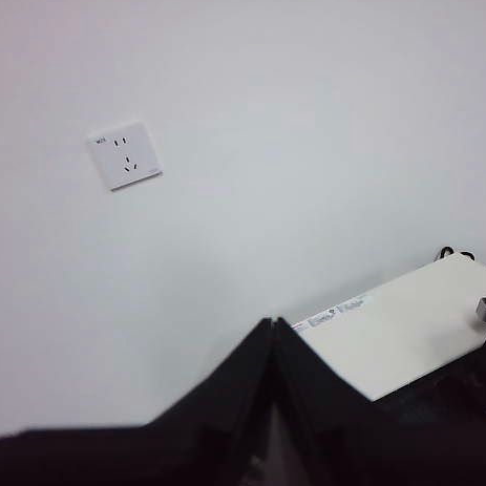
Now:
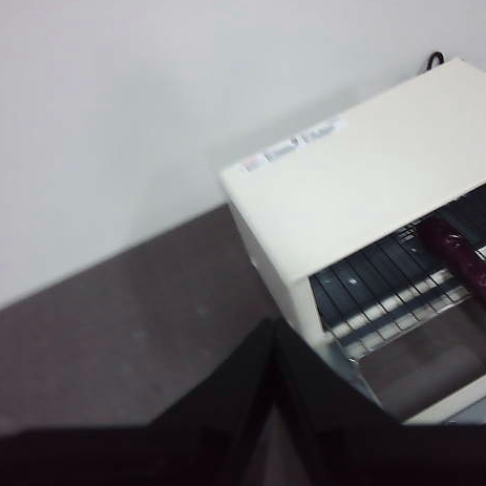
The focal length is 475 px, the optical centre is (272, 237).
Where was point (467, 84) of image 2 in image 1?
[465, 272]
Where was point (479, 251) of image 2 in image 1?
out of view
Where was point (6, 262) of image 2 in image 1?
[88, 407]
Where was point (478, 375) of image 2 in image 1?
out of view
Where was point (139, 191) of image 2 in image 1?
[203, 350]
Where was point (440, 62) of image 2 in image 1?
[450, 254]
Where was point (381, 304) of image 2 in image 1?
hidden
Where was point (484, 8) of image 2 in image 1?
[482, 215]
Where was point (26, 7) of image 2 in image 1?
[148, 216]
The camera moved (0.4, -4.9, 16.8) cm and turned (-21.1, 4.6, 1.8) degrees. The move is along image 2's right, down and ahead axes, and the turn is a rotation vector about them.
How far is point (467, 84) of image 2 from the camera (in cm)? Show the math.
In image 1: (465, 272)
Lens distortion: small
With the camera's turn undone = (465, 272) rotated by (21.1, -4.6, -1.8) degrees = (427, 89)
Disparity in x = 427 - 467 = -40 px
Pixels from centre = 427 - 272 = 155 px
Depth = (focal length * move right - pixels from centre * move ahead) / disparity = (475 * 0.4 - 155 * 16.8) / (-40) = (190 - 2604) / (-40) = -2414 / (-40) = 60.4 cm
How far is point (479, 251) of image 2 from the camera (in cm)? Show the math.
In image 1: out of view, so can't triangulate
Depth by eye ≈ 61.6 cm
